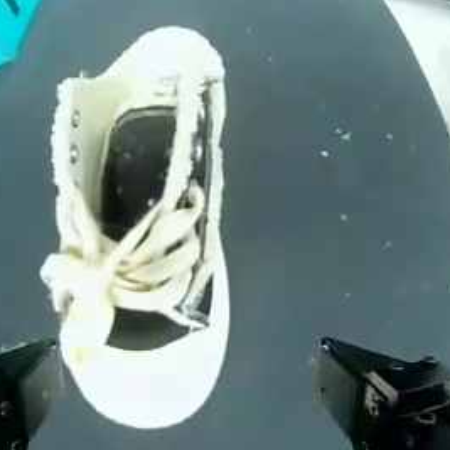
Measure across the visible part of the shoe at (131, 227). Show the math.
Real size ≈ 7.5 cm
Opposite edges: (57, 228), (217, 227)
Apparent size = sqrt((217 - 57)^2 + (228 - 227)^2) = 160 px
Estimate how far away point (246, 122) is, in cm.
25.7
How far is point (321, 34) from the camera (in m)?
0.28
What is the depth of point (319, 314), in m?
0.20
